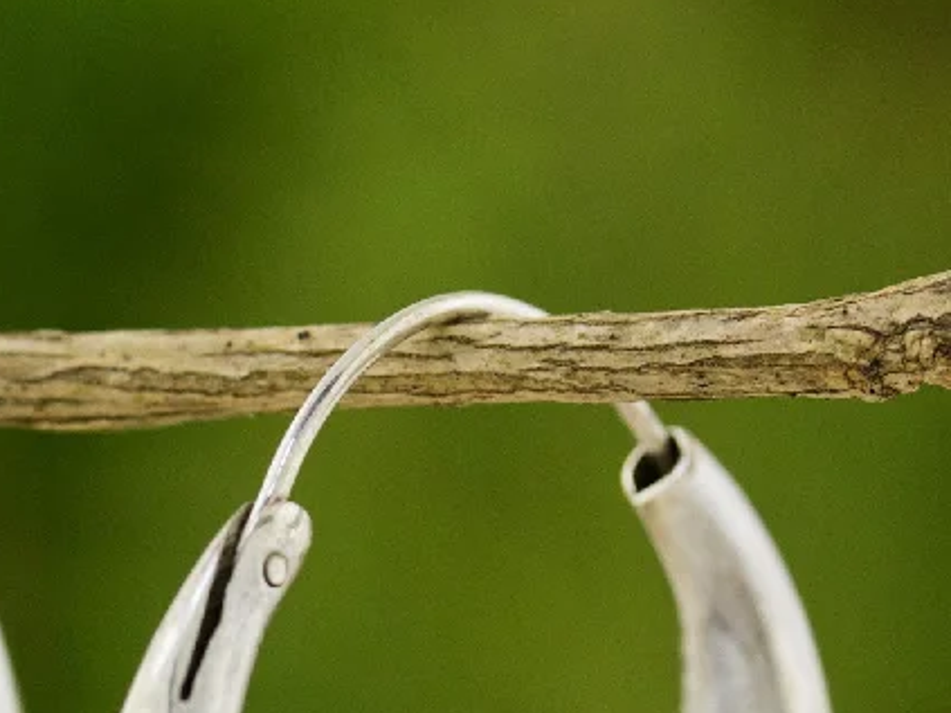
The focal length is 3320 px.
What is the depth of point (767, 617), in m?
0.14
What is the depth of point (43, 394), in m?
0.14
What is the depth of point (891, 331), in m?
0.13
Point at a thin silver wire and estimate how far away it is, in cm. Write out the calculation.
Position in the image: (376, 352)
Opposite edges: (291, 419), (641, 401)
Apparent span = √((641 − 291)² + (419 − 401)²) = 350 px
Real span ≈ 1.3 cm
Distance = focal length × real span / apparent span = 3320 × 1.3 / 350 = 12.3 cm
